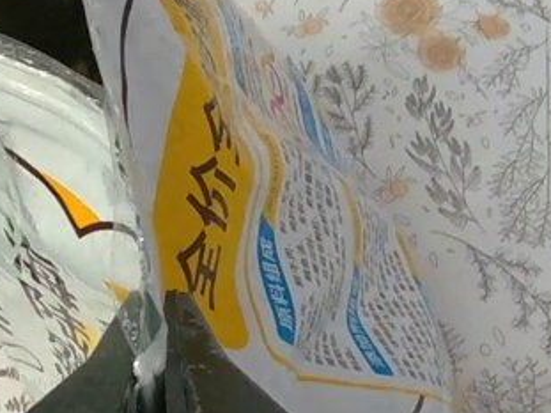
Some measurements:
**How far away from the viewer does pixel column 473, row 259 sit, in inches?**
Approximately 18.5 inches.

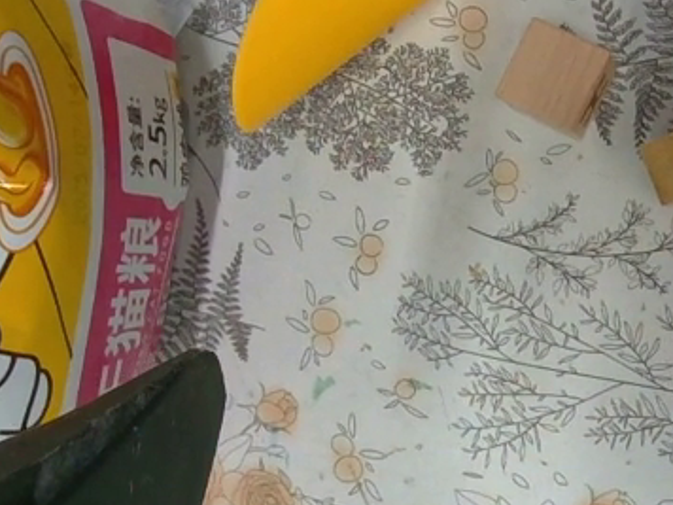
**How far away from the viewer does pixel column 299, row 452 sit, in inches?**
Approximately 13.6 inches.

